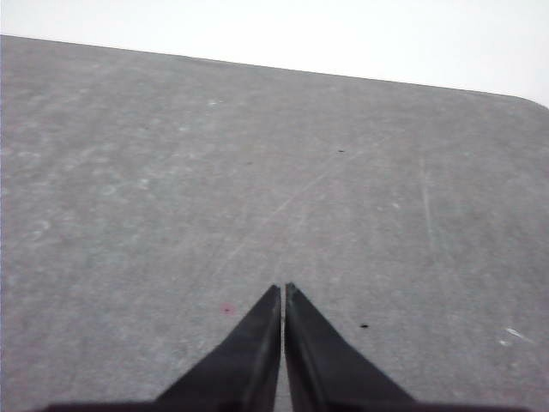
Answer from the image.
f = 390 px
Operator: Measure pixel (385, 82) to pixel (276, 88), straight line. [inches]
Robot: 8.3 inches
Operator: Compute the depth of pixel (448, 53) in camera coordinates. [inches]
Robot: 26.2 inches
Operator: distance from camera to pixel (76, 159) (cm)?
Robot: 37.8 centimeters
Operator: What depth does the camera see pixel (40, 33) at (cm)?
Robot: 67.1 centimeters
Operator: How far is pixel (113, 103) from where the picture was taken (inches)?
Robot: 19.3 inches
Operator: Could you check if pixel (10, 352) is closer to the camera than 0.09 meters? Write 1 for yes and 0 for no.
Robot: 0
